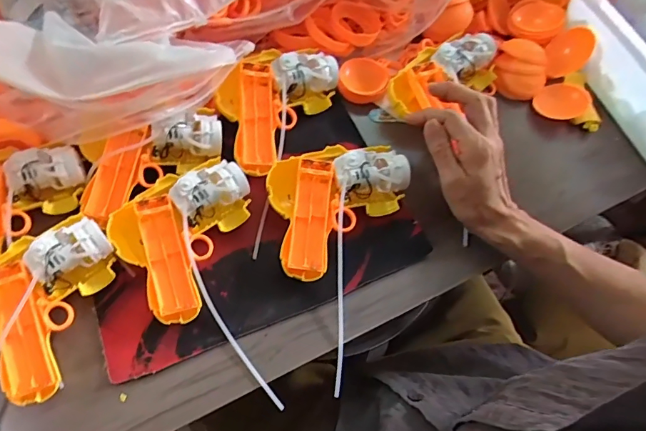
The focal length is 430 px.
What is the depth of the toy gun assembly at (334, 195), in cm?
42.5
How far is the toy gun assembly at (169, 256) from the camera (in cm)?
40.9
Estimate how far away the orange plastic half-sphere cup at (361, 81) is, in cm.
50.6
